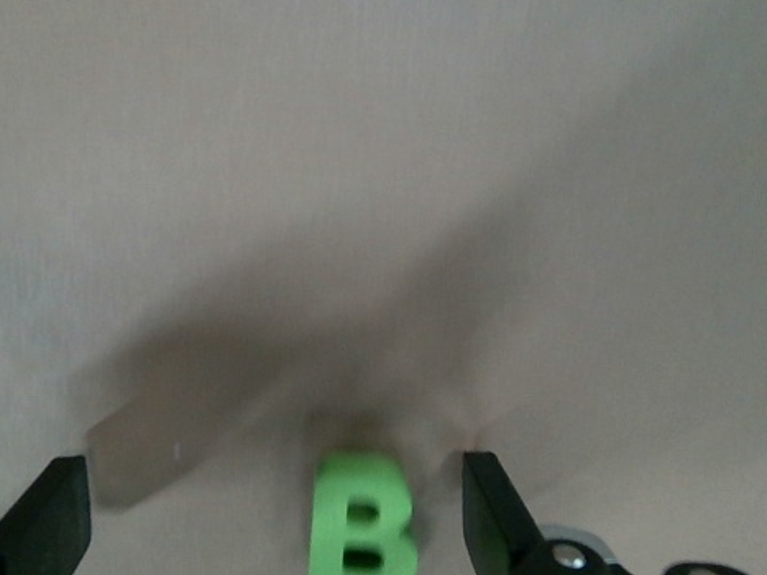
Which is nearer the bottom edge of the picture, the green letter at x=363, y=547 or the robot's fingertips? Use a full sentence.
The green letter at x=363, y=547 is nearer the bottom of the picture than the robot's fingertips.

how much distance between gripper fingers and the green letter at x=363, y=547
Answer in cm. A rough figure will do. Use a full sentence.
Measured at the fingertips, my distance to the green letter at x=363, y=547 is 3 centimetres.

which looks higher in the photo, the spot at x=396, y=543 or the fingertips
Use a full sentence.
In the photo, the fingertips appear higher than the spot at x=396, y=543.

